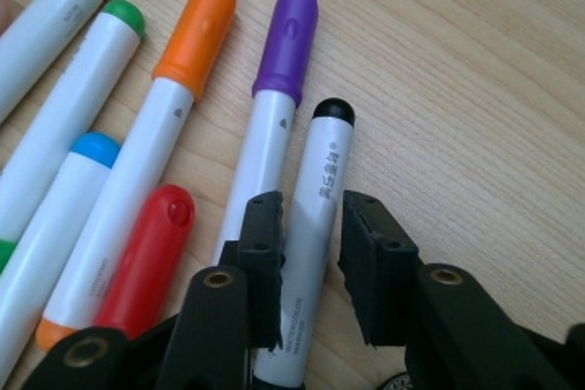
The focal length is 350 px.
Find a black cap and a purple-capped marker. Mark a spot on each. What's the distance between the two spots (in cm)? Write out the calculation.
Black cap: pixel (335, 109), depth ~ 10.9 cm
Purple-capped marker: pixel (281, 65), depth ~ 11.6 cm
Offset in the image plane ~ 2.3 cm
Depth offset = 11.6 - 10.9 = 0.7 cm
Total distance = sqrt(offset in the image plane**2 + depth offset**2) = sqrt(2.3**2 + 0.7**2) = 2.4 cm
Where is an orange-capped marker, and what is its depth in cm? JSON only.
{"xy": [195, 41], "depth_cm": 11.7}
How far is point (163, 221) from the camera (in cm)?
10.5
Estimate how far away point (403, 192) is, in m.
0.124
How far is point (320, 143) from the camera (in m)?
0.113
